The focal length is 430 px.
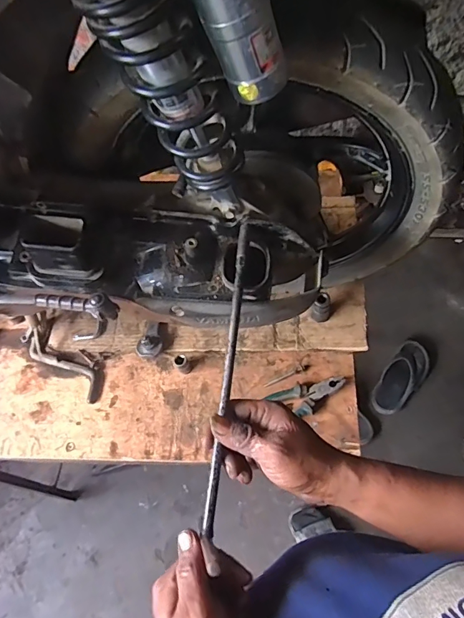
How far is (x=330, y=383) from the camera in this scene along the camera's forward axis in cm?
67.4

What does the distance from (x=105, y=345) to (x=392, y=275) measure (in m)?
1.13

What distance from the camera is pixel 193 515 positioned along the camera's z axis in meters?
1.28

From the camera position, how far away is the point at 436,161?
1.431ft

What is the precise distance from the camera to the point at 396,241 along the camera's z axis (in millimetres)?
585

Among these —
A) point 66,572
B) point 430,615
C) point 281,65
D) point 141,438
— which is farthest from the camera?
point 66,572

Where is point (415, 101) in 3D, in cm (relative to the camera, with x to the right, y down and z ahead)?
(16.5, -18.5, 37.9)

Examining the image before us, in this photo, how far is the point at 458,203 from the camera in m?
1.72

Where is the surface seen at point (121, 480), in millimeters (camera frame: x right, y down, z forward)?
(-331, 523, 1308)

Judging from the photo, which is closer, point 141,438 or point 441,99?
point 441,99

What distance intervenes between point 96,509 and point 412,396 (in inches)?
40.88

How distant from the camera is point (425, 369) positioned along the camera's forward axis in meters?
1.37

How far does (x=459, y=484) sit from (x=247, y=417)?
0.643ft

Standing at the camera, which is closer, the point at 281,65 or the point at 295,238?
the point at 281,65

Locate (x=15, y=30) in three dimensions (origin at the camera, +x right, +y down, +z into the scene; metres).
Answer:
(-0.193, -0.249, 0.403)

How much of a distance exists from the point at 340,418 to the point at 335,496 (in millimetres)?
296

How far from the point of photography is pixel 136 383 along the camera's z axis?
729 millimetres

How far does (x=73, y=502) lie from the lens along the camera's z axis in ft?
4.29

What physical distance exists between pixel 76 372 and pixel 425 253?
4.431ft

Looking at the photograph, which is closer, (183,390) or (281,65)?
(281,65)

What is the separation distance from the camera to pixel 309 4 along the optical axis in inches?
14.03

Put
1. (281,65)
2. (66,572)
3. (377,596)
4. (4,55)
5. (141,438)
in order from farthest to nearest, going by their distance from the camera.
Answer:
(66,572) → (141,438) → (4,55) → (281,65) → (377,596)

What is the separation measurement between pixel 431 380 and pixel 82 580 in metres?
1.21
